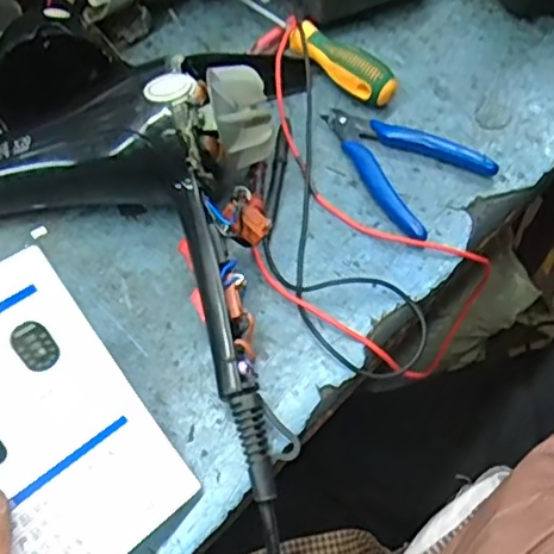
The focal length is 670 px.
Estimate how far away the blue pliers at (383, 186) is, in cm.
44.9
